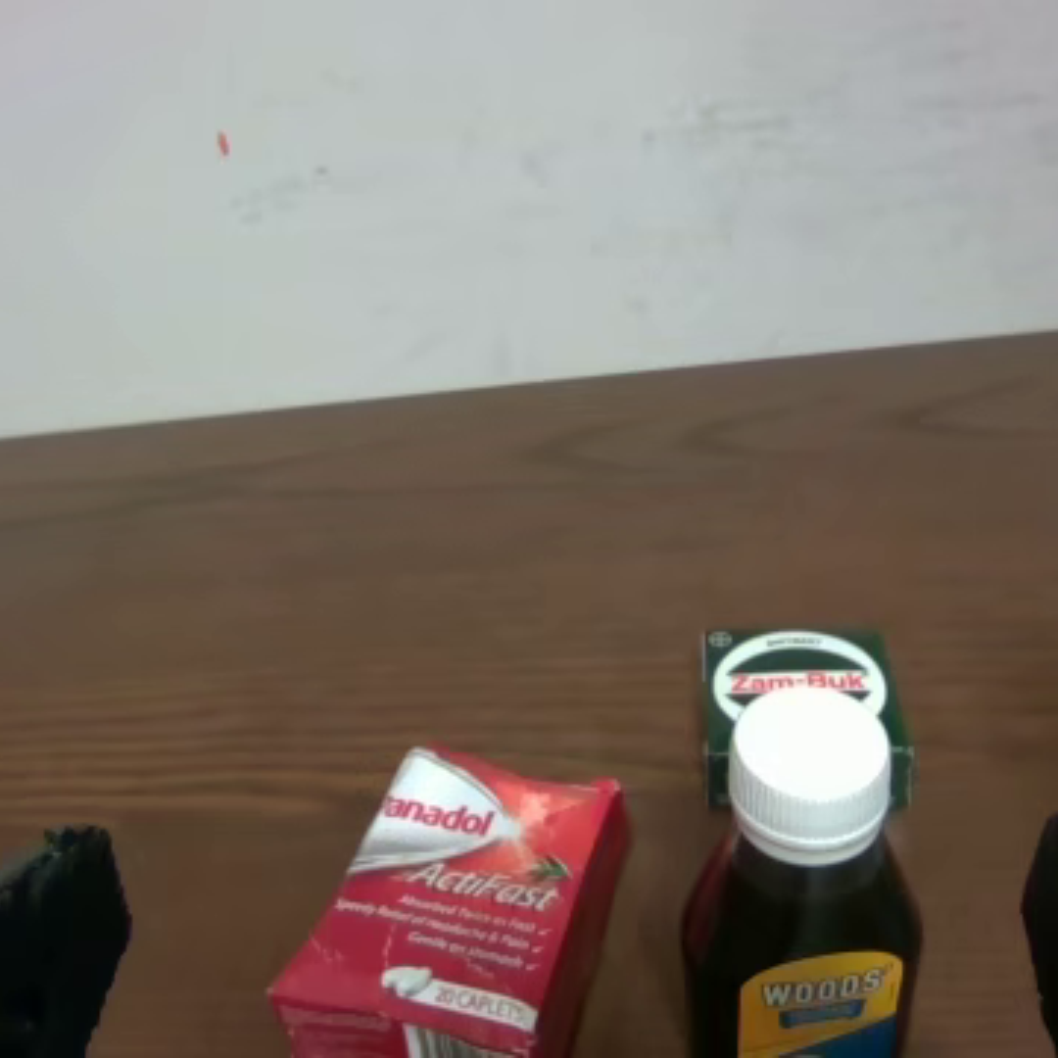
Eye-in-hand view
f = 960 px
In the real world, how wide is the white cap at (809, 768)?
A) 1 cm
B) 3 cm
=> B) 3 cm
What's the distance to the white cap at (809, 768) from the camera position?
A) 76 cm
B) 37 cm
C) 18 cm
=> C) 18 cm
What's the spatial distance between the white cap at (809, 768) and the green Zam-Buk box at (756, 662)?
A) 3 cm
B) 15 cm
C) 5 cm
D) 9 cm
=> B) 15 cm
